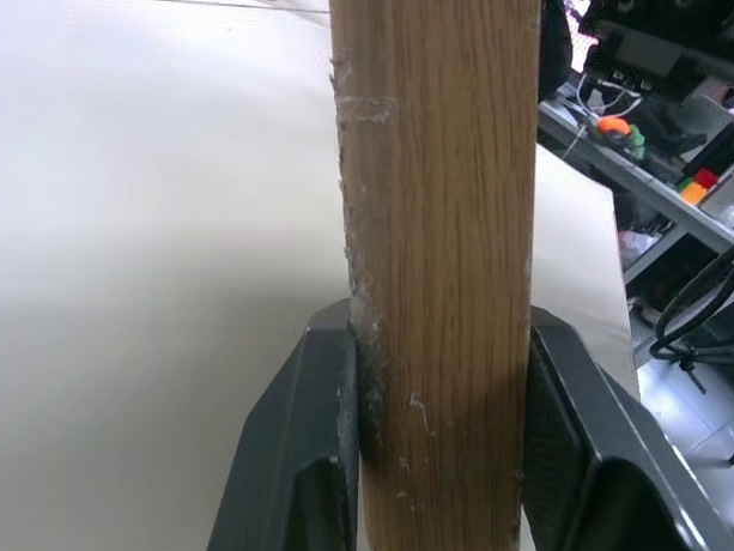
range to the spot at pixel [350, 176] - 6.9 cm
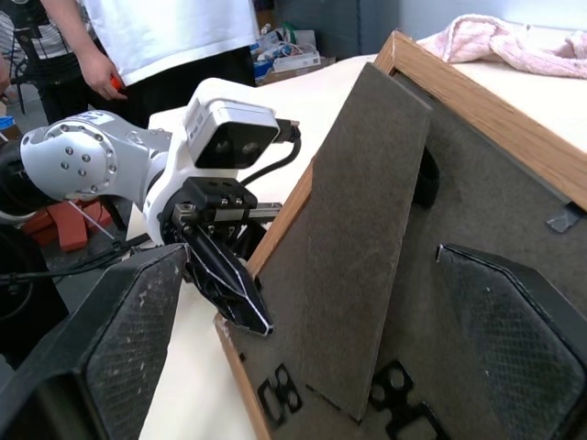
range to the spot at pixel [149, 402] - 7.5 cm
